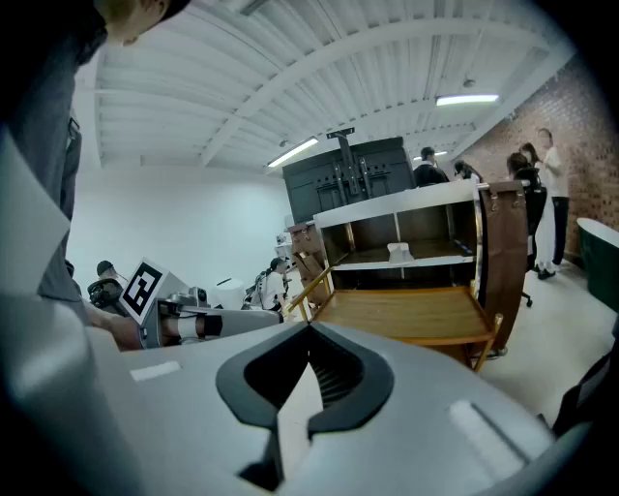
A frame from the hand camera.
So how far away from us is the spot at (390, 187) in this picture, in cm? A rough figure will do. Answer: About 113 cm.
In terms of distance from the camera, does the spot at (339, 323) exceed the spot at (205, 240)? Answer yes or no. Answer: No
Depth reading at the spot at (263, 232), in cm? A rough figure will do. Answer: Approximately 327 cm.
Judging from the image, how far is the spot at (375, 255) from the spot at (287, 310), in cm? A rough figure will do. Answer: Best guess: 61 cm.
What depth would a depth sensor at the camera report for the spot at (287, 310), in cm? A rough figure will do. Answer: Maybe 48 cm.
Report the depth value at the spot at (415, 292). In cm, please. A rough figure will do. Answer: I'd estimate 55 cm.
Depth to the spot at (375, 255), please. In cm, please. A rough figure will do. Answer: About 83 cm.
